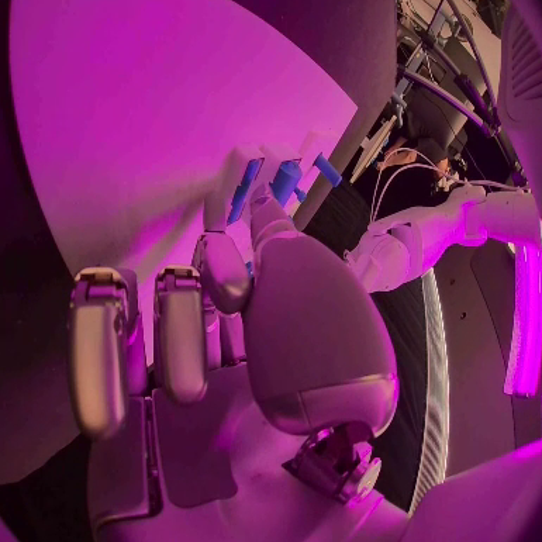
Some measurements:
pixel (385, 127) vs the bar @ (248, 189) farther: Pixel (385, 127)
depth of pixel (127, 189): 67 millimetres
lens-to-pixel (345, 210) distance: 1913 millimetres
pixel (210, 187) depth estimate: 120 millimetres
